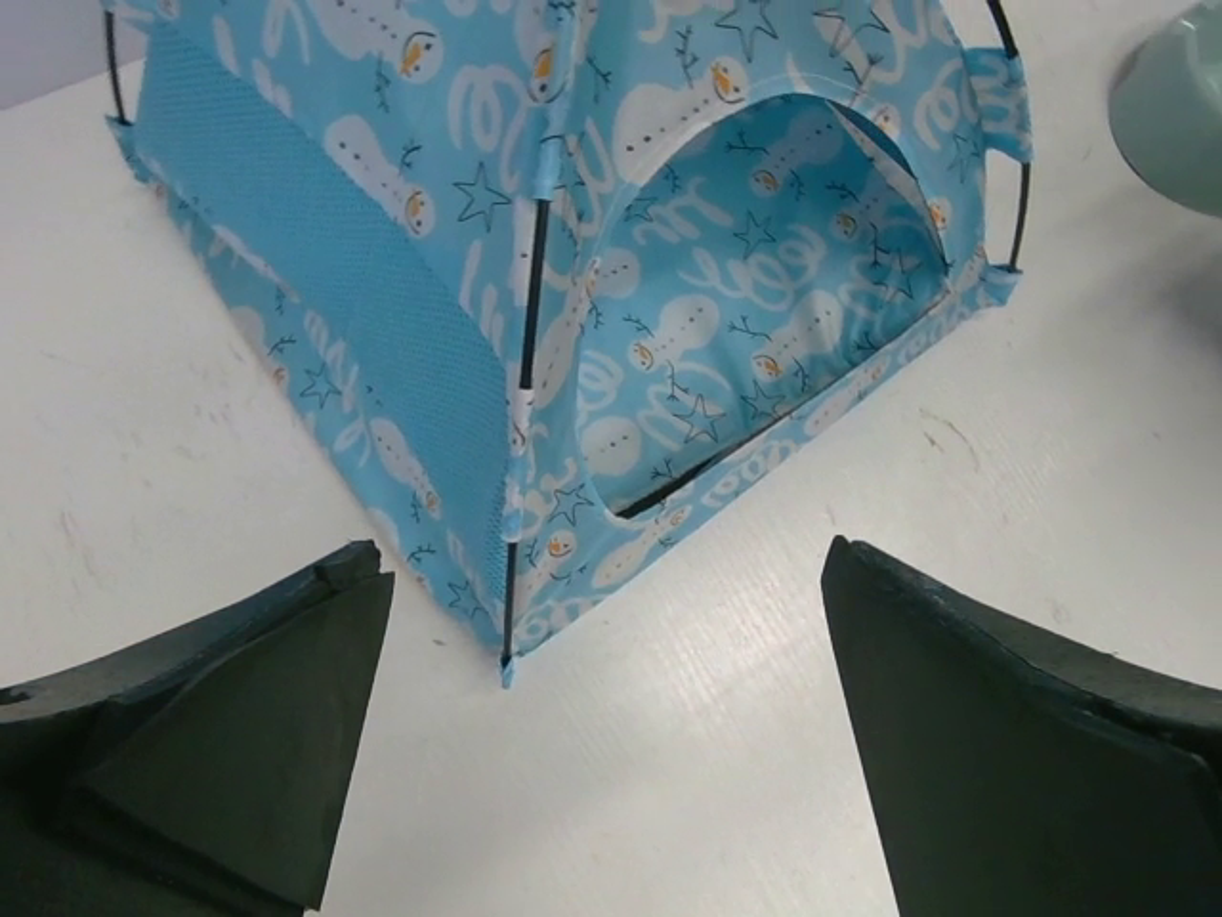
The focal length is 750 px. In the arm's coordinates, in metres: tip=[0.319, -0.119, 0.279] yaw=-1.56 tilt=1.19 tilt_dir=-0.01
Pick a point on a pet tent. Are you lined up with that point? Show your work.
Pet tent: pixel (562, 258)
Spot straight below the gripper: (580, 647)
Offset right in the picture ~ -0.012 m
Offset up in the picture ~ 0.112 m
Picture right, in the arm's axes = (cos(yaw), sin(yaw)) = (cos(-1.56), sin(-1.56)) = (0.011, -1.000)
Picture up, in the arm's axes = (-sin(yaw), cos(yaw)) = (1.000, 0.011)
Move = offset right * picture right + offset up * picture up = -0.012 * (0.011, -1.000) + 0.112 * (1.000, 0.011) = (0.112, 0.013) m
Goal = tip + move = (0.319, -0.119) + (0.112, 0.013) = (0.431, -0.106) m
Length of the move = sqrt(0.112**2 + 0.013**2) = 0.113 m
Lined up (within 0.02 m)? 0.113 >= 0.02, so no
